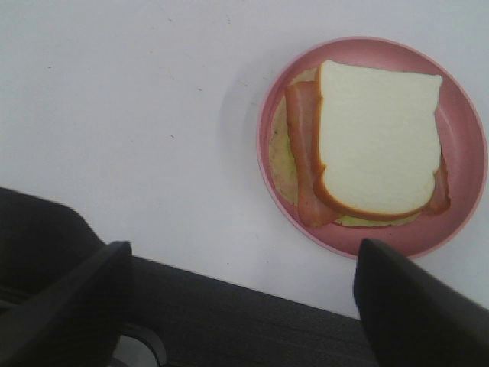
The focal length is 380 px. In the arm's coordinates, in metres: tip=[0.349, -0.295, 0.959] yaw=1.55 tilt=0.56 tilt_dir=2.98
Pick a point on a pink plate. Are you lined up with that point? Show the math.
Pink plate: at (461, 131)
Where the gripper would land: (216, 250)
Offset right in the picture: about 0.226 m
Offset up in the picture: about 0.110 m
Picture right, in the arm's axes = (cos(yaw), sin(yaw)) = (cos(1.55), sin(1.55)) = (0.021, 1.000)
Picture up, in the arm's axes = (-sin(yaw), cos(yaw)) = (-1.000, 0.021)
Move = offset right * picture right + offset up * picture up = 0.226 * (0.021, 1.000) + 0.110 * (-1.000, 0.021) = (-0.105, 0.228) m
Target = tip + move = (0.349, -0.295) + (-0.105, 0.228) = (0.244, -0.067) m
Length of the move = sqrt((-0.105)^2 + 0.228^2) = 0.251 m
Lined up (within 0.02 m)? 0.251 >= 0.02, so no
